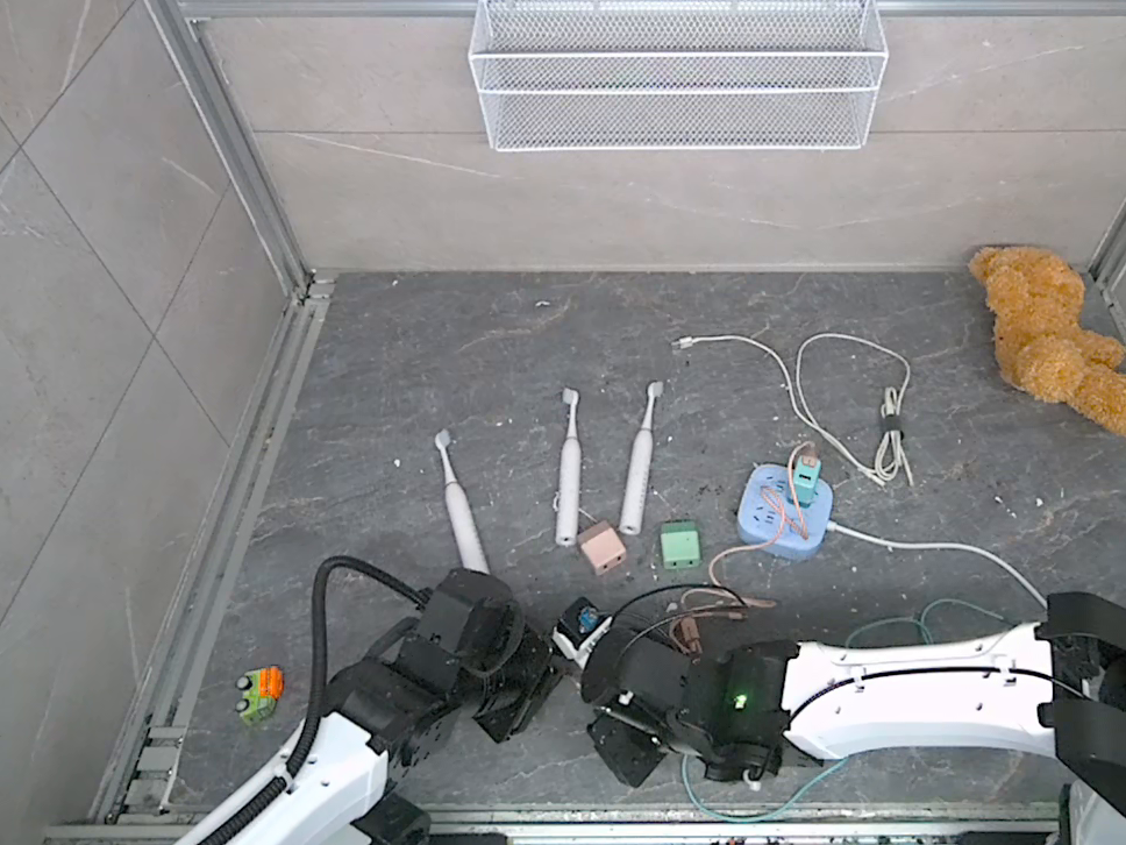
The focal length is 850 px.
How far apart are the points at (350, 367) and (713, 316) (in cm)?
49.4
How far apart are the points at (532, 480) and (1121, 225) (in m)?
0.884
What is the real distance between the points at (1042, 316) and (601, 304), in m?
0.579
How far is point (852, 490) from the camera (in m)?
1.009
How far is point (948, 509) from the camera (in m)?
0.999
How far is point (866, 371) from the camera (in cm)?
112.2
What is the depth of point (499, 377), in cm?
112.2
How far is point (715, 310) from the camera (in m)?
1.191
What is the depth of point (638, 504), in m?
0.977
